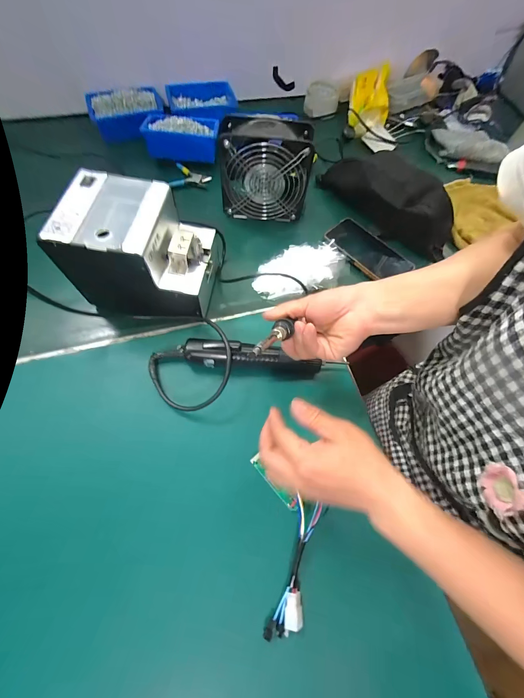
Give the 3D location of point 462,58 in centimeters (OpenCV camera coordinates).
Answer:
(76.4, -110.5, 106.8)

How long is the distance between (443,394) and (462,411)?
0.075 ft

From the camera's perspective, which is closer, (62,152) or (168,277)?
(168,277)

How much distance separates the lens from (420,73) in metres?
0.734

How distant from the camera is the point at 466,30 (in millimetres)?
969

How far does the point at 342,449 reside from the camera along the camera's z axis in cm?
23.3

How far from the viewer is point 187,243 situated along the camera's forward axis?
387 mm

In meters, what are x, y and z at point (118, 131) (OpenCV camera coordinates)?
(-0.302, -0.458, 0.590)

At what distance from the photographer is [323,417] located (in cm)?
25.7

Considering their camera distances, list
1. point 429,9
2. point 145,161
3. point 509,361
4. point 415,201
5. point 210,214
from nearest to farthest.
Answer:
point 509,361 < point 415,201 < point 210,214 < point 145,161 < point 429,9

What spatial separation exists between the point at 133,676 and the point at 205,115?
36.37 inches

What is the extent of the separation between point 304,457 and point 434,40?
152.6cm

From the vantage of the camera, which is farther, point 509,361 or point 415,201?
point 415,201

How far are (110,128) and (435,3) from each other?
1087mm

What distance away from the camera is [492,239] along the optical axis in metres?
0.292

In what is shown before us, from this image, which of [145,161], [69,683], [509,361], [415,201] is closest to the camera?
[509,361]

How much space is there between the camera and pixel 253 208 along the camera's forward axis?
1.747 feet

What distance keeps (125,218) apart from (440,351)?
418 mm

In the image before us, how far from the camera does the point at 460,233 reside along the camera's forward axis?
1.857ft

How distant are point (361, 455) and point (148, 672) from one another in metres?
0.364

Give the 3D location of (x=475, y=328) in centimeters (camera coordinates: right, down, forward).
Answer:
(20.5, -2.0, 27.0)

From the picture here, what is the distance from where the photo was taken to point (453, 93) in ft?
2.452

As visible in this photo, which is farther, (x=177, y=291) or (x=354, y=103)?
(x=354, y=103)
